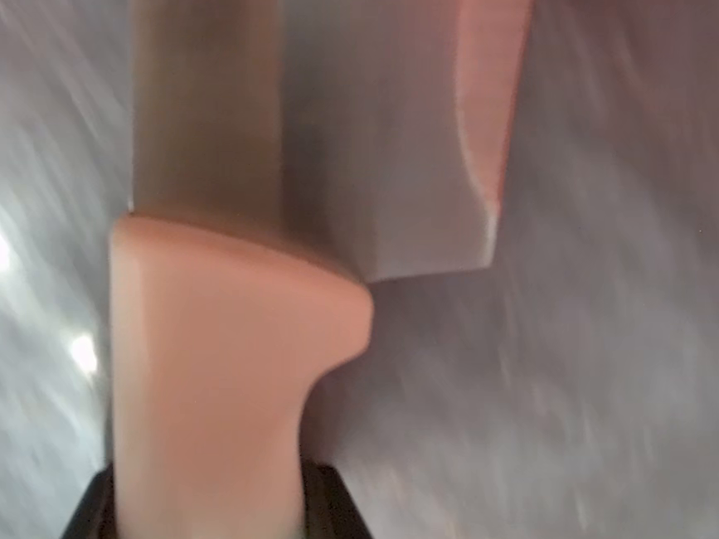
[INFO] pixel (601, 157) depth from viewpoint: 9.0 cm
[INFO] farther from viewpoint pixel (121, 59) vs pixel (697, 148): pixel (697, 148)
[INFO] pixel (556, 246) camera range: 9.5 cm
[INFO] camera-to-pixel (605, 10) distance: 8.0 cm
[INFO] estimated depth of pixel (556, 257): 9.6 cm
[INFO] estimated depth of pixel (493, 254): 9.3 cm
